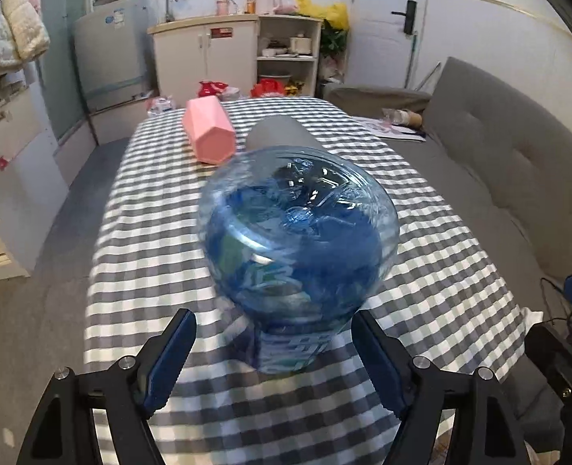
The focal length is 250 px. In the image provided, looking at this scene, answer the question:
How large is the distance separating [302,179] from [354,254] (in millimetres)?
38

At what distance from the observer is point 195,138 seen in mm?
244

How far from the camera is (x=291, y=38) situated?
4.903ft

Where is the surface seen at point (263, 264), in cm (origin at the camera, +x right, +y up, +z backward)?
(-0.7, -0.9, -7.3)

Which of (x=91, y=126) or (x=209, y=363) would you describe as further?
(x=91, y=126)

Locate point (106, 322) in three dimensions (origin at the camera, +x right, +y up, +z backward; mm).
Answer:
(-131, -64, -138)

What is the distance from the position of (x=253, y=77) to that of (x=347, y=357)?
6.101 feet

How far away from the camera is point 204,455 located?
0.091m

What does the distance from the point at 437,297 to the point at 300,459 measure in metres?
0.160

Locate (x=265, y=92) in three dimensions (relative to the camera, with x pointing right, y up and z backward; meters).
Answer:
(-0.132, 0.971, -1.519)

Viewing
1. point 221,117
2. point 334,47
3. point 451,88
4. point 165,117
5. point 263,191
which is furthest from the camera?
point 334,47

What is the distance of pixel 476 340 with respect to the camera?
146 mm

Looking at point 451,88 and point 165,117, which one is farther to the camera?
point 451,88

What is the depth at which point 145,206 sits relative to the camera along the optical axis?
0.222 m

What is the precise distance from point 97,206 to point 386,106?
1.442 m

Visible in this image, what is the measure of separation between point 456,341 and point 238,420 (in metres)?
0.168

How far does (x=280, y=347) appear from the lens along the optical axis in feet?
0.307

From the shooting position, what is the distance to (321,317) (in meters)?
0.077

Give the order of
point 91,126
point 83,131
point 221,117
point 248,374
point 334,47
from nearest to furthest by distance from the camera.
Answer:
point 248,374, point 221,117, point 83,131, point 91,126, point 334,47

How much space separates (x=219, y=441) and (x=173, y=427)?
0.029 metres

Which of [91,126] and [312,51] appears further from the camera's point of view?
[312,51]

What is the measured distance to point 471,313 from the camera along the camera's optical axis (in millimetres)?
163

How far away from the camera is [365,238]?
8.3 cm
